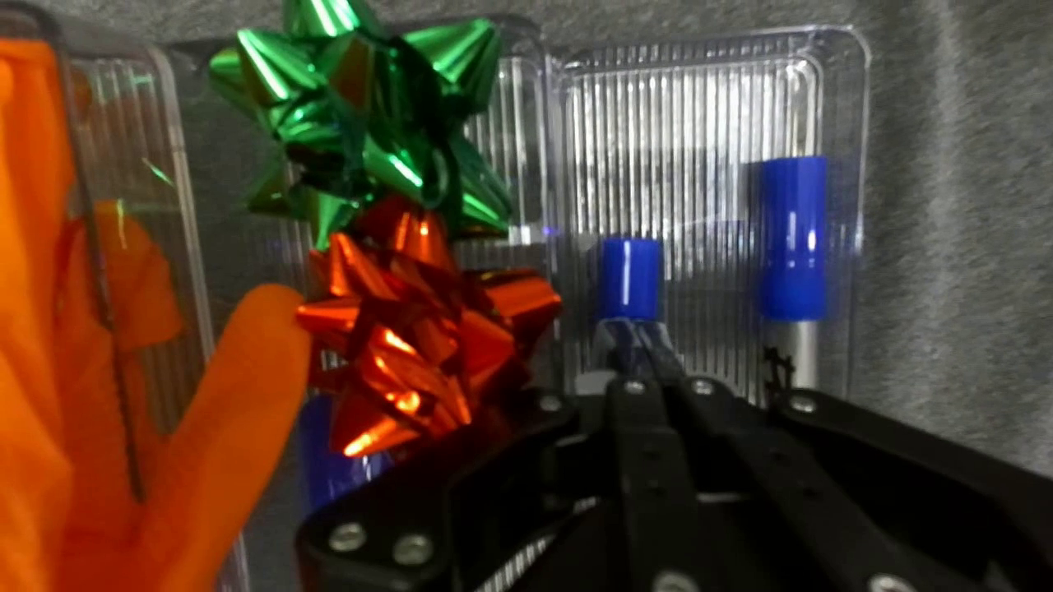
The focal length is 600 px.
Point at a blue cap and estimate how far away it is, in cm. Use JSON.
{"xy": [791, 175], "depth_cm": 16.3}
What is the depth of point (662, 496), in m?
0.087
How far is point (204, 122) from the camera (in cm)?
18.4
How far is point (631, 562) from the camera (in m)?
0.072
